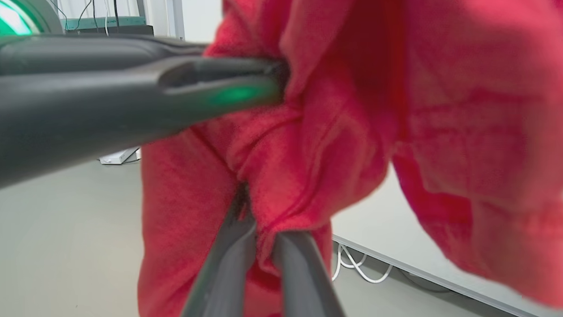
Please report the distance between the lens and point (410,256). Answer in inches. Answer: 24.6in
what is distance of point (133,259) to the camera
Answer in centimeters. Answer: 68.9cm
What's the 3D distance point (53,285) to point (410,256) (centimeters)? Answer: 84.2cm
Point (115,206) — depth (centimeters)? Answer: 87.5cm
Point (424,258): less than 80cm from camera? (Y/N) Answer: Y
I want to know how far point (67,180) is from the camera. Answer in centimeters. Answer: 100.0cm
